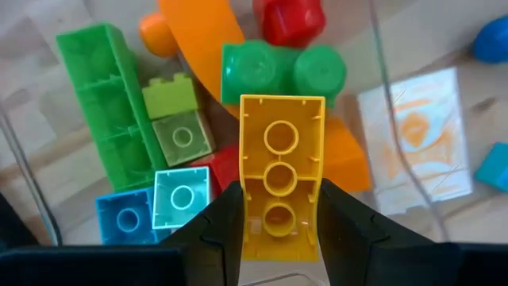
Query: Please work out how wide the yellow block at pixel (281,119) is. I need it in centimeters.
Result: 3.0 centimetres
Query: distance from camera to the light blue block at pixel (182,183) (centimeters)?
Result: 14.8 centimetres
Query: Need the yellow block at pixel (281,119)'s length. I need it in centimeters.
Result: 6.3 centimetres
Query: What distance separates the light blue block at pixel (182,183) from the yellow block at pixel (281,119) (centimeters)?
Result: 7.8 centimetres
